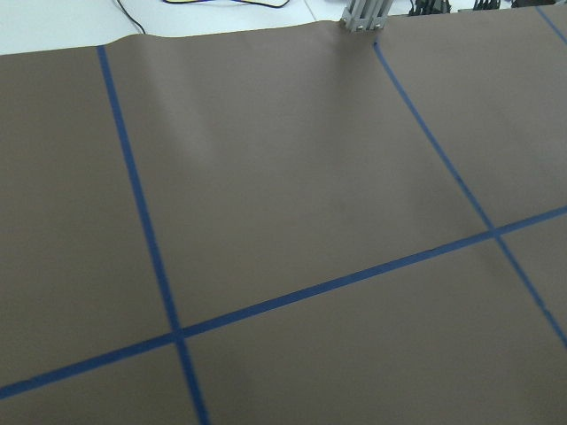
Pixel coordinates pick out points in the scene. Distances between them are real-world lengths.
Any idea how far point <202, 327> is from point <548, 71>?
70.3 centimetres
Could you figure out which of point <202, 327> and point <514, 98> is farther away?
Point <514, 98>
Which is closer to where the photo was taken from, point <377, 40> or point <198, 288>?
Point <198, 288>
Give me the range from the camera to point <548, 71>.
69.8 centimetres
Point <467, 333> closer than point <159, 27>? True or false?
True
